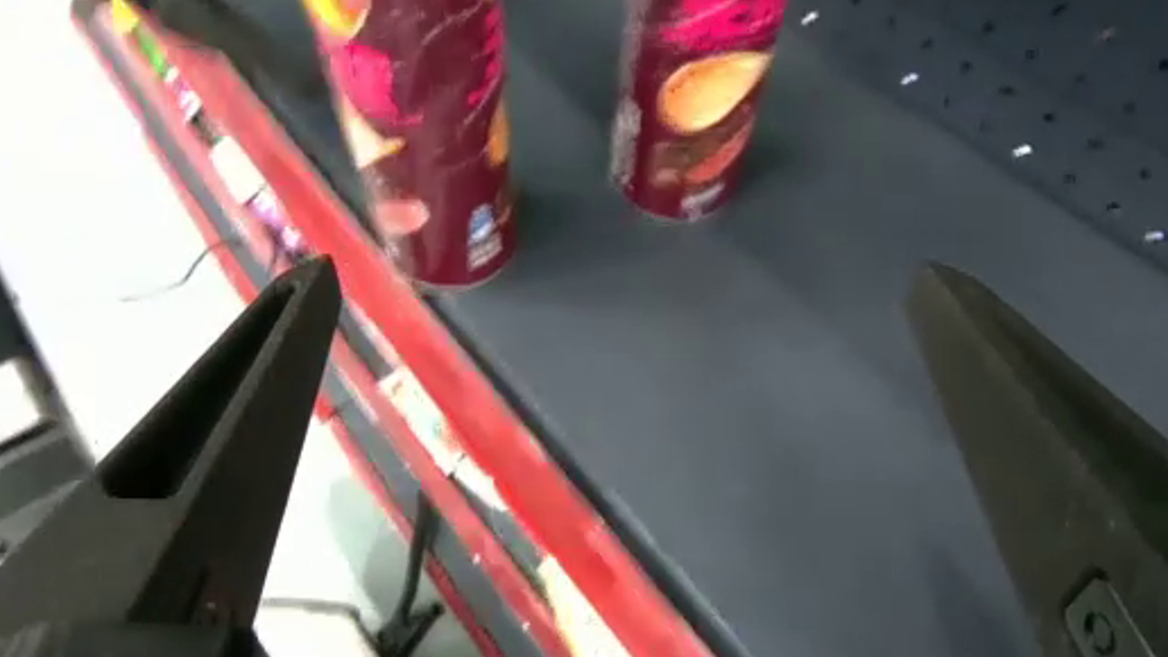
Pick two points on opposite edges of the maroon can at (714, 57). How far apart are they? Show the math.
Actual span ≈ 5.8 cm
Endpoints: (626, 48), (768, 63)
Span in the image = √((768 − 626)² + (63 − 48)²) = 143 px
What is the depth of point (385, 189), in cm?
27.7
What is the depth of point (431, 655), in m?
1.039
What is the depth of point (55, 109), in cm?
158.7
